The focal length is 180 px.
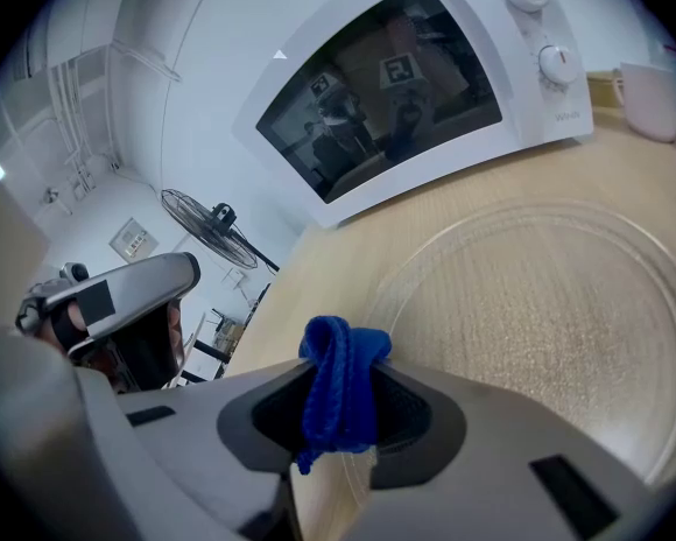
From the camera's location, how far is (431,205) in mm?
194

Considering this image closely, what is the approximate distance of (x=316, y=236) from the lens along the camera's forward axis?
0.400 m

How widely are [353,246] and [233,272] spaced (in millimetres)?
2489

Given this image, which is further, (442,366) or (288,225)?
(288,225)

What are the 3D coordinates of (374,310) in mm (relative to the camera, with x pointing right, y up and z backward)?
(33, -36, -152)

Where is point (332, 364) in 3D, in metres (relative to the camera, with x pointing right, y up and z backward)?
(-0.003, -0.051, -0.089)

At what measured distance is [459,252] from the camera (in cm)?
12.9

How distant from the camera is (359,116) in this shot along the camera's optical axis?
0.171m

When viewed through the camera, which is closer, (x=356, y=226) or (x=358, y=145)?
(x=358, y=145)

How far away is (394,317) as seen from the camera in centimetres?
13.4

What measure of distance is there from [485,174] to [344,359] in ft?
0.830

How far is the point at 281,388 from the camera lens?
0.067 m

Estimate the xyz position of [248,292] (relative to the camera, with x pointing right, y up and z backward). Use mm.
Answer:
(-1303, -309, -2423)

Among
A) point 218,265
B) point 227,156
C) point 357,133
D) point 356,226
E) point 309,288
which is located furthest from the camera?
point 218,265

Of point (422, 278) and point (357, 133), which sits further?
point (357, 133)

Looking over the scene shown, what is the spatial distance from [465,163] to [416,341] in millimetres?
210

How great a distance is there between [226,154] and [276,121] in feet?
4.418

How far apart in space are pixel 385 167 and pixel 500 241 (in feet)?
0.553

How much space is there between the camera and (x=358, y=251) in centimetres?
23.7

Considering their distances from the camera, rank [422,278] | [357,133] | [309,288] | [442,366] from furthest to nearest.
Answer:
[309,288]
[357,133]
[422,278]
[442,366]

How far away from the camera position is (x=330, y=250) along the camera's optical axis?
301 mm

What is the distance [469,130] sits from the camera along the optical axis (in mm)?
136

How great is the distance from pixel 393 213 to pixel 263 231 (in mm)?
1704
